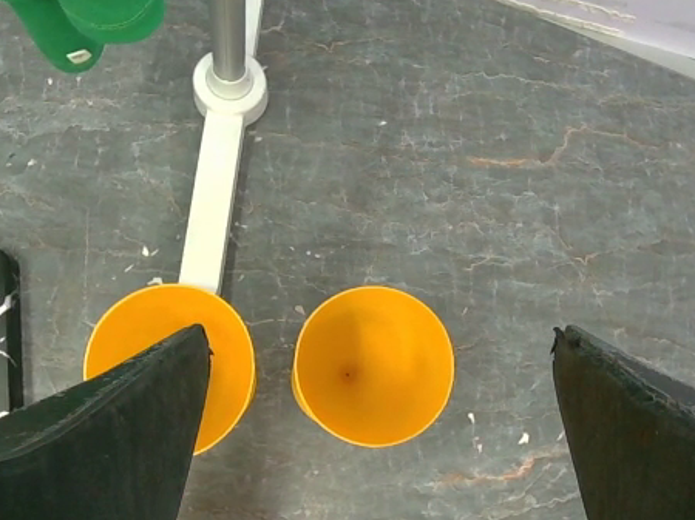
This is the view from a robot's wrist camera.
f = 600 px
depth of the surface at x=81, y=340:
17.9 in
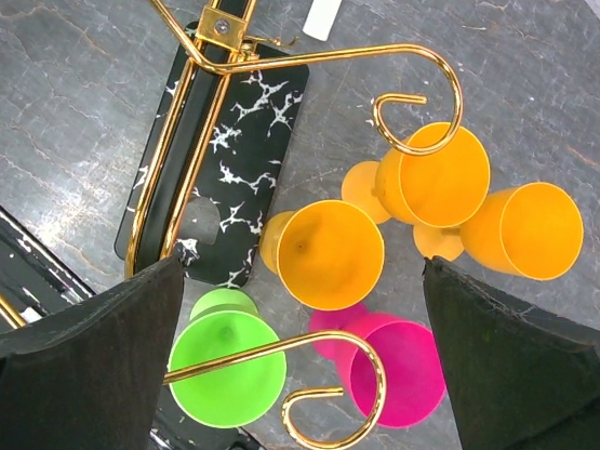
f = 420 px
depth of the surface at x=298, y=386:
18.8 in
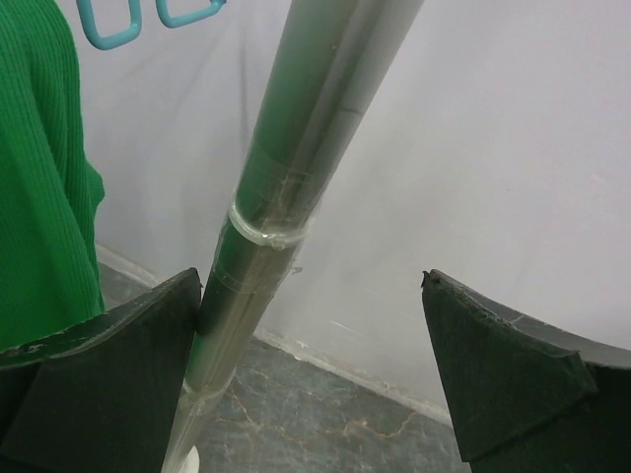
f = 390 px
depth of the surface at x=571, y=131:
9.5 in
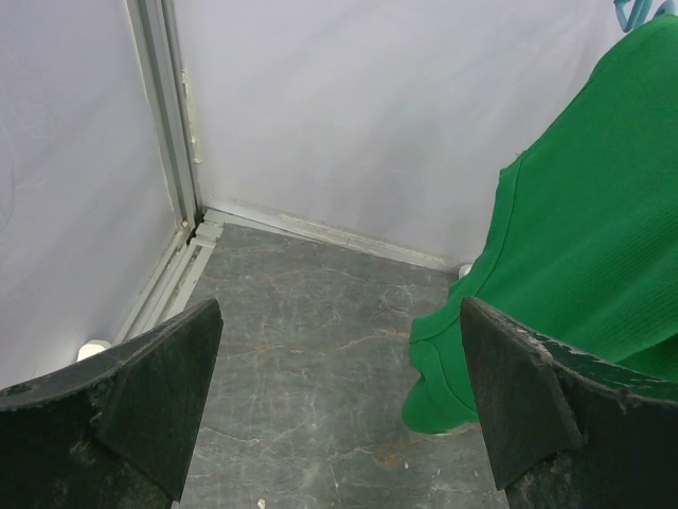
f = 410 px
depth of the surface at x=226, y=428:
16.2 in
